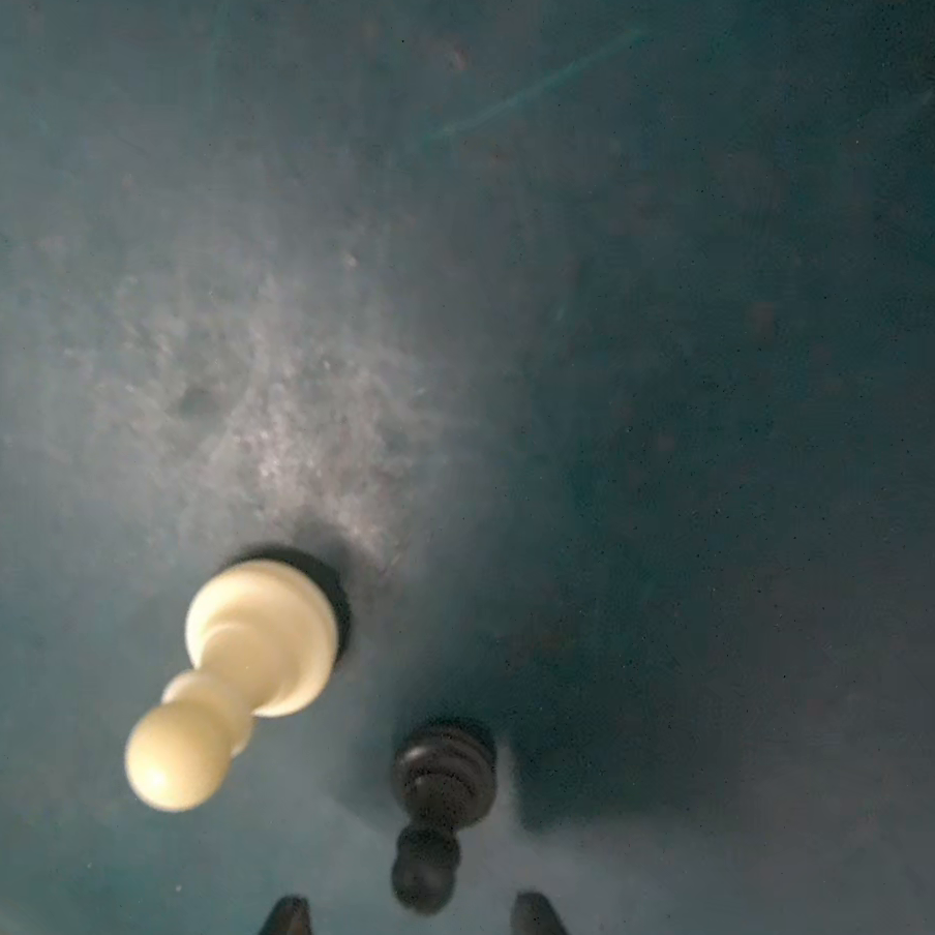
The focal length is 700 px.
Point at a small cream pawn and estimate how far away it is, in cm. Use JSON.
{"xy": [263, 616], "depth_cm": 9.4}
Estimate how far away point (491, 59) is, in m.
0.075
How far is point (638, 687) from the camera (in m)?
0.097
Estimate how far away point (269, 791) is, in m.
0.117
